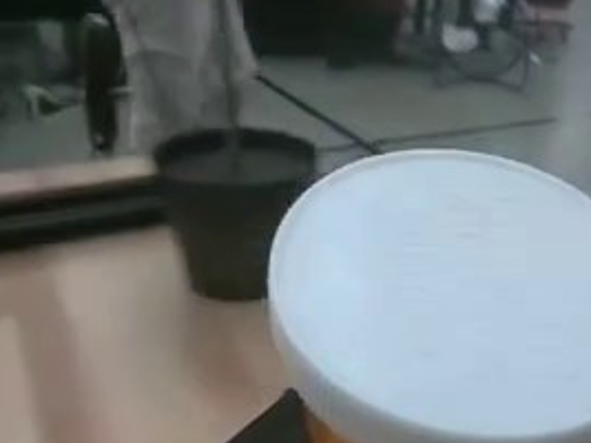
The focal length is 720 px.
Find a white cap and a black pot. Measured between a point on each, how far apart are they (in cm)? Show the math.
White cap: at (470, 324), depth ≈ 7.7 cm
Black pot: at (229, 191), depth ≈ 45.8 cm
Gap across the image ≈ 11.3 cm
Depth gap = 45.8 - 7.7 = 38.1 cm
Distance = sqrt(gap across the image^2 + depth gap^2) = sqrt(11.3^2 + 38.1^2) = 39.7 cm
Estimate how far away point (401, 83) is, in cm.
418.7
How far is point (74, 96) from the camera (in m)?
3.601
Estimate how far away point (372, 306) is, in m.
0.078
